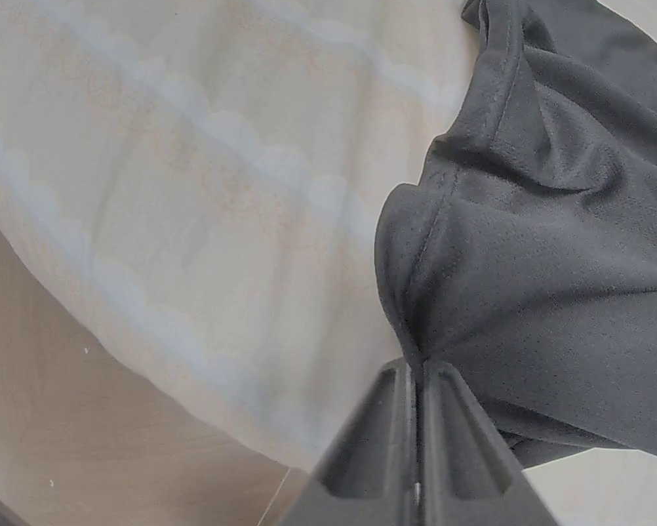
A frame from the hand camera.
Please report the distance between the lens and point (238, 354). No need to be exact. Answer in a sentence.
From the viewpoint of this photo, point (238, 354) is 12 cm away.
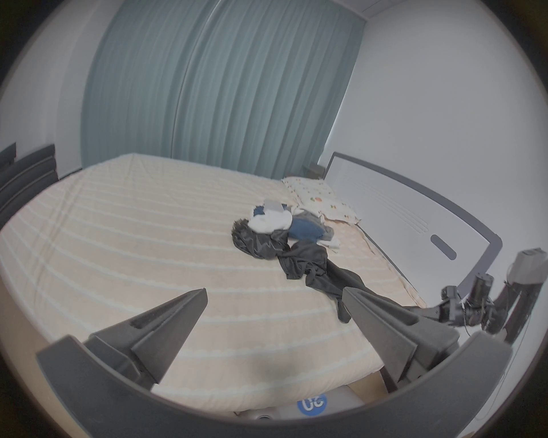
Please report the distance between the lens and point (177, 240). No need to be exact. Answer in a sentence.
From the viewpoint of this photo, point (177, 240) is 42 cm away.
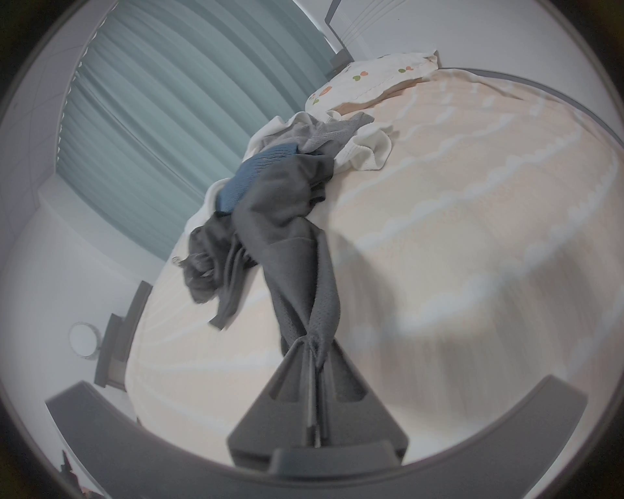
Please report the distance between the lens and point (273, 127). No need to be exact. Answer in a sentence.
From the viewpoint of this photo, point (273, 127) is 27 cm away.
